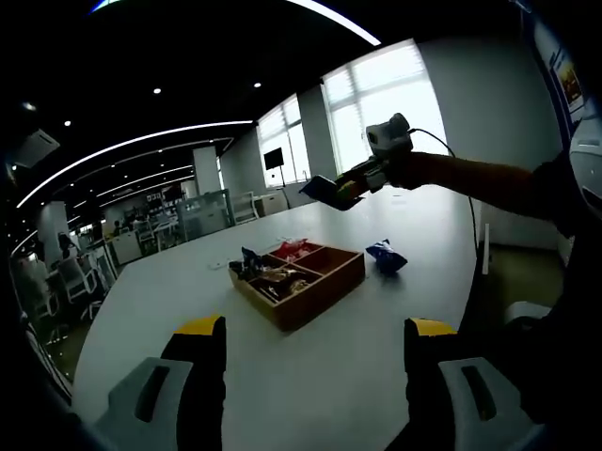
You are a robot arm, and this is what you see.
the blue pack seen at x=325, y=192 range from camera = 34cm
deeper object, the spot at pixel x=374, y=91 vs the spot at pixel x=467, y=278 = the spot at pixel x=374, y=91
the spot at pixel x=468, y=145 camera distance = 148cm
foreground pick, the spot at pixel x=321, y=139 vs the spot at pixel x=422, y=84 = the spot at pixel x=422, y=84
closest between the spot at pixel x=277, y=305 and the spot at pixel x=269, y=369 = the spot at pixel x=269, y=369
